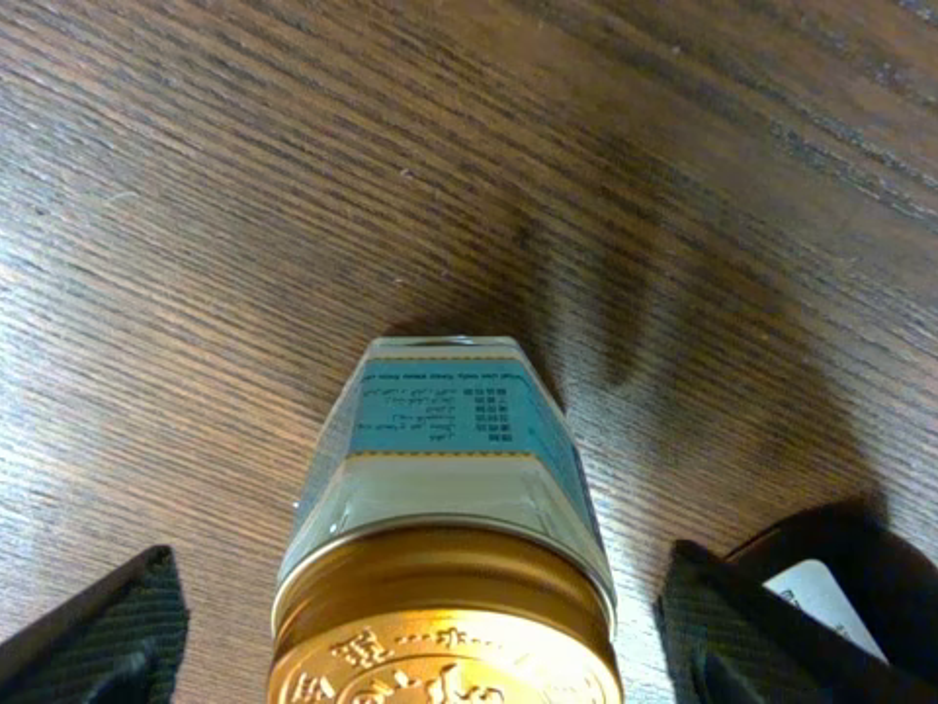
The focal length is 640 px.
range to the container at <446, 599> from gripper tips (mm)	27
